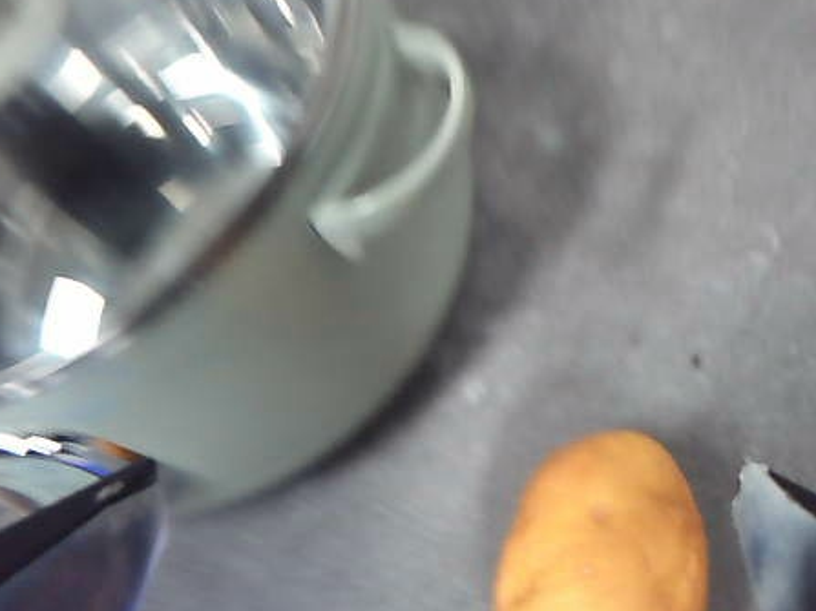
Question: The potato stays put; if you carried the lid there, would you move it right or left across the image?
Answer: right

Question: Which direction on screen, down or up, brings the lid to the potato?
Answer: down

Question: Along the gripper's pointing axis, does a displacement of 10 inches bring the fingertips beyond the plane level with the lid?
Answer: yes

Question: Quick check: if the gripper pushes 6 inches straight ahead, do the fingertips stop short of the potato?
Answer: no

